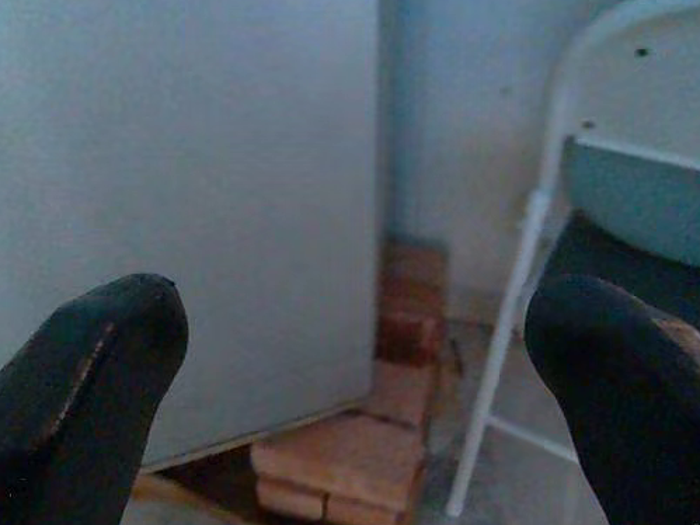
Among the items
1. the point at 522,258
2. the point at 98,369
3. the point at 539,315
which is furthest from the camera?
the point at 522,258

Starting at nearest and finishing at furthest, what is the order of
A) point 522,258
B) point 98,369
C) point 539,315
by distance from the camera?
point 98,369
point 539,315
point 522,258

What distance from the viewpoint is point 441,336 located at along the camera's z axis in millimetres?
1047

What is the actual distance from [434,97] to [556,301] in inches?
35.30

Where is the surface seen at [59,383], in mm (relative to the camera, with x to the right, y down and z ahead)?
(-34, 14, 65)

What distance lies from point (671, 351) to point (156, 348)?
0.074 m

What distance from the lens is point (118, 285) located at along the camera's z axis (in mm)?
89

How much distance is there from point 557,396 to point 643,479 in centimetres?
2.4

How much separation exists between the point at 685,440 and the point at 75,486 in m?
0.072

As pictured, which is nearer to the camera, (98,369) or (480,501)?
(98,369)

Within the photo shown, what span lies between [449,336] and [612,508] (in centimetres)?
111.5

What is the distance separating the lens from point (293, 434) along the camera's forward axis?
79.3 cm

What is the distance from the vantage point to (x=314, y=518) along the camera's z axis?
836mm

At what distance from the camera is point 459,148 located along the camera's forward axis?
3.242 ft

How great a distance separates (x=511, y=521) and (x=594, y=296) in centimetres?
88.7

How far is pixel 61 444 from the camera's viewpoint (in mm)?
62

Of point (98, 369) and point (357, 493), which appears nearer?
point (98, 369)

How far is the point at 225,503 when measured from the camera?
2.918 feet

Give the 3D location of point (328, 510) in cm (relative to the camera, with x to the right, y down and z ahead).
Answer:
(-3.1, 36.1, 81.9)

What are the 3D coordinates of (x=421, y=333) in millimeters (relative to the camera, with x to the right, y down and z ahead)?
(122, 123, 986)

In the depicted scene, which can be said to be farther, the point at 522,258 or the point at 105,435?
the point at 522,258

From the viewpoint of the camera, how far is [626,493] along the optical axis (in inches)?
3.08

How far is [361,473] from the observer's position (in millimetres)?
754
